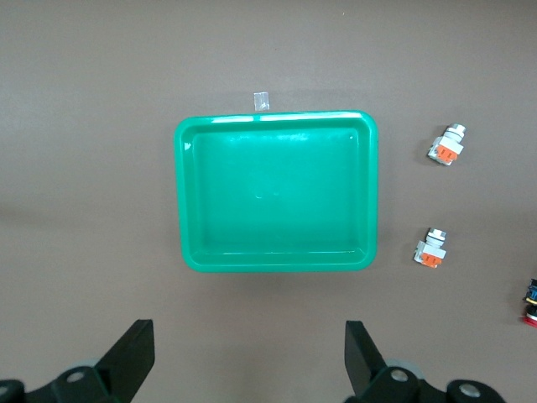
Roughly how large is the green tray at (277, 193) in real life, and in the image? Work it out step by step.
Physical span ≈ 33.2 cm
Edge pixels: (177, 192), (378, 190)
Apparent span = √((378 - 177)² + (192 - 190)²) = 201 px
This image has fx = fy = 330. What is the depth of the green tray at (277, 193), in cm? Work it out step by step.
Depth = focal length · physical span / apparent span = 330 · 33.2 / 201 = 54.5 cm
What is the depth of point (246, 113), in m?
0.556
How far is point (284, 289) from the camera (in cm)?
60.7
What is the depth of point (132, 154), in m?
0.579
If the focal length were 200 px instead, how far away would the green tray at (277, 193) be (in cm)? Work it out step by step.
Depth = focal length · physical span / apparent span = 200 · 33.2 / 201 = 33.0 cm
